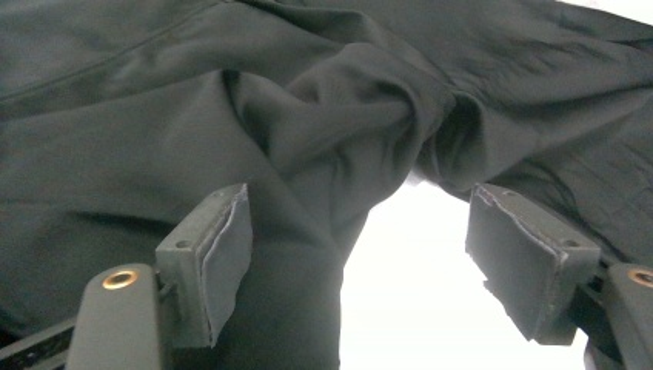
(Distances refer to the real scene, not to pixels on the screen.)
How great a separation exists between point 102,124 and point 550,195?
23.3 centimetres

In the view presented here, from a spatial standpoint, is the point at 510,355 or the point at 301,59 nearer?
the point at 510,355

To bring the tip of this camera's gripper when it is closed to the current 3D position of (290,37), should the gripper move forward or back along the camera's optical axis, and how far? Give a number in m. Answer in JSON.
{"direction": "forward", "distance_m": 0.084}

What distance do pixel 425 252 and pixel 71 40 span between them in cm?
21.5

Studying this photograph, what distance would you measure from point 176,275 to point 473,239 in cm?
7.6

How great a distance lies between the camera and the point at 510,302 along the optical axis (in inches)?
3.09

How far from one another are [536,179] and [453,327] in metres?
0.098

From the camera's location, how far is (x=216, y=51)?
0.186 meters

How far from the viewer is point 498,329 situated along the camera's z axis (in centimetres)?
14.2

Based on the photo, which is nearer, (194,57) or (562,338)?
(562,338)

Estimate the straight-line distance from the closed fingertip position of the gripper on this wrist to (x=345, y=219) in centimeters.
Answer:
4.1

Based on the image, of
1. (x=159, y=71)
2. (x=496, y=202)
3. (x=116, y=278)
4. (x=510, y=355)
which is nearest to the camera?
(x=116, y=278)

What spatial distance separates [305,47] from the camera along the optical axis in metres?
0.197

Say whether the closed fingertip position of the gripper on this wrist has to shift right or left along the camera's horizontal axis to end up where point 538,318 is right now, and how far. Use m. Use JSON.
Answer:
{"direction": "right", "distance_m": 0.035}

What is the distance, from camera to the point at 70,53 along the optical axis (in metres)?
0.176

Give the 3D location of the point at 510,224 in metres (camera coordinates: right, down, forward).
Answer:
(0.043, 0.009, 0.077)

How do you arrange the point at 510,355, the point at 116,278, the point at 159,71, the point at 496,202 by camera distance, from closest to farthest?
the point at 116,278, the point at 496,202, the point at 510,355, the point at 159,71

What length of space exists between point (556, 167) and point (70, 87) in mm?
262

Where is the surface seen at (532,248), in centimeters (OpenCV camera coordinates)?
(4.4, 1.4, 7.1)

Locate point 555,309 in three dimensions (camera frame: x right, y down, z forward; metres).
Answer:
(0.047, 0.025, 0.068)

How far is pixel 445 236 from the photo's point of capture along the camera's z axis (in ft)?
0.525

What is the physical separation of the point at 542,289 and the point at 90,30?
23.5cm

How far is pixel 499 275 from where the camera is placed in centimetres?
8.2

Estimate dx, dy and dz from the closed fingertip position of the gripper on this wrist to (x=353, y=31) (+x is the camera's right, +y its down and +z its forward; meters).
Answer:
(0.007, -0.102, 0.093)

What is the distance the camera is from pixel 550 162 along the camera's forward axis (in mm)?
187

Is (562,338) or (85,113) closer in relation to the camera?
(562,338)

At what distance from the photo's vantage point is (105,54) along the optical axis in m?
0.178
